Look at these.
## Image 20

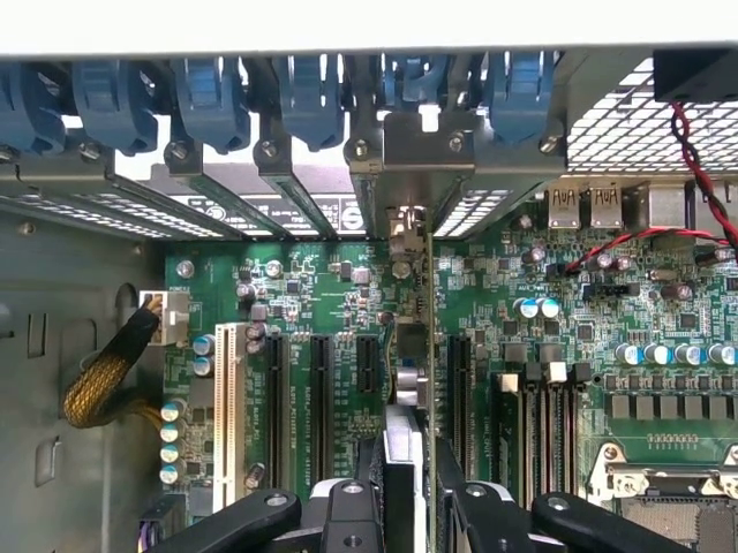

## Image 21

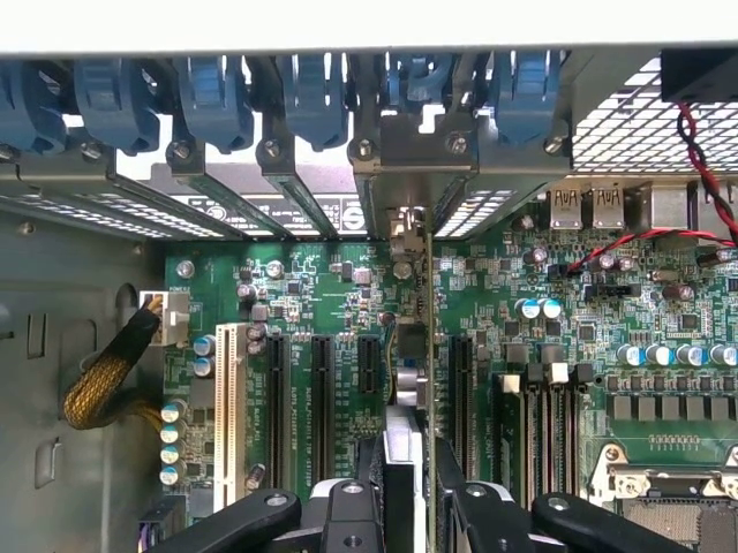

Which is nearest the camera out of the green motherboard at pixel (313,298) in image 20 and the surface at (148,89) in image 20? The surface at (148,89) in image 20
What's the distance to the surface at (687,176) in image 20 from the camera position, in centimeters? 17.2 cm
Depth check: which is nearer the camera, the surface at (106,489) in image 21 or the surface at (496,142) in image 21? The surface at (496,142) in image 21
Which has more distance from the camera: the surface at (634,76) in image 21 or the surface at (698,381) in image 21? The surface at (698,381) in image 21
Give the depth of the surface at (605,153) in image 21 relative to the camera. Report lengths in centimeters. 15.0 cm
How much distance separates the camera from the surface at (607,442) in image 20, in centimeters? 20.2 cm
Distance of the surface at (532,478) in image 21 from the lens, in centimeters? 19.9 cm
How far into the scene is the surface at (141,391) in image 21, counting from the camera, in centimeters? 19.6 cm
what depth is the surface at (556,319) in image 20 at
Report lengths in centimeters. 20.6 cm
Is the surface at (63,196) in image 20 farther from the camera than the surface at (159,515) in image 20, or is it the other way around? The surface at (159,515) in image 20
